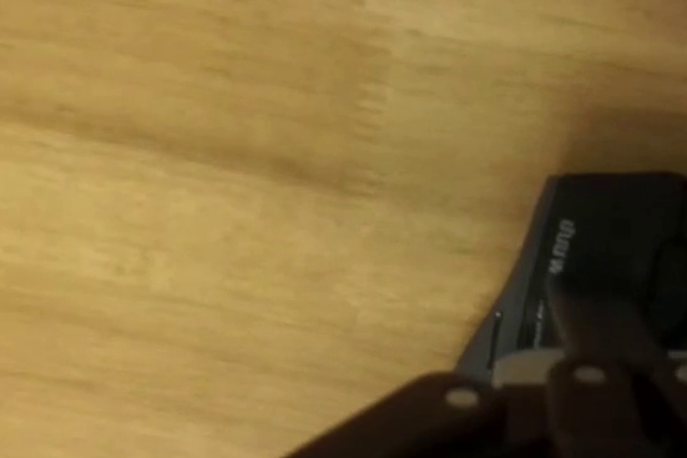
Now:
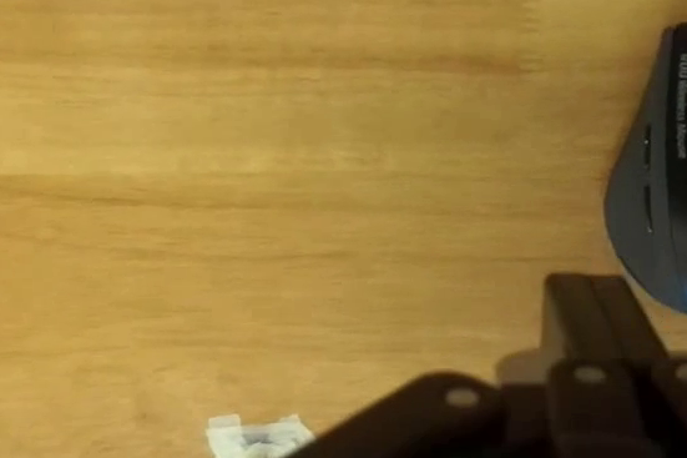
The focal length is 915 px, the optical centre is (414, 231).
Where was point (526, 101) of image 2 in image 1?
[353, 234]
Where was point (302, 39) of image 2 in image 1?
[43, 89]
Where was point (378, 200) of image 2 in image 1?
[138, 324]
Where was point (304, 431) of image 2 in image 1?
out of view
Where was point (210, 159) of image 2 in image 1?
out of view
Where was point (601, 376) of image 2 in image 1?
on the gripper
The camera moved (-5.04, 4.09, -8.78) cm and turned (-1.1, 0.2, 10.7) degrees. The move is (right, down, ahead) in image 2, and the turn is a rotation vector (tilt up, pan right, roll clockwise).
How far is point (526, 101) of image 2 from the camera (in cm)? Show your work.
In image 1: (353, 234)
Lens distortion: small
Without the rotation = (353, 234) rotated by (1.1, -0.2, -10.7) degrees = (350, 228)
Parallax in x = 350 - 526 = -176 px
Pixels from centre = 350 - 414 = -64 px
Depth = (focal length · move right - pixels from centre · move ahead) / parallax = (915 · (-5.04) - (-64) · (-8.78)) / (-176) = (-4611.6 - 561.92) / (-176) = -5173.52 / (-176) = 29.4 cm
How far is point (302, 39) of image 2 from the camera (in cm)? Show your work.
In image 1: (43, 89)
Lens distortion: small
Without the rotation = (43, 89) rotated by (1.1, -0.2, -10.7) degrees = (17, 143)
Parallax in x = 17 - 302 = -285 px
Pixels from centre = 17 - 414 = -397 px
Depth = (focal length · move right - pixels from centre · move ahead) / parallax = (915 · (-5.04) - (-397) · (-8.78)) / (-285) = (-4611.6 - 3485.66) / (-285) = -8097.26 / (-285) = 28.4 cm
